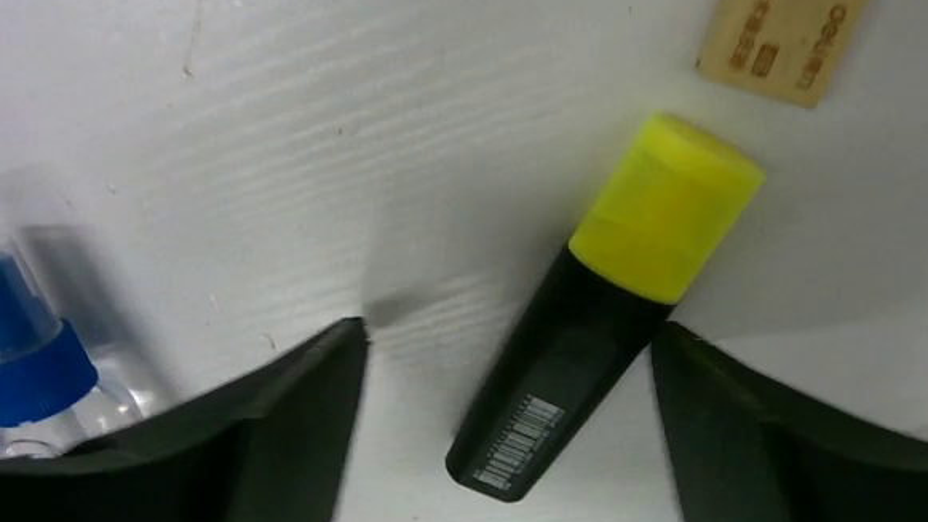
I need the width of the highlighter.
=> 1.0 in.
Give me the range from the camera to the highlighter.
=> 4.7 in.
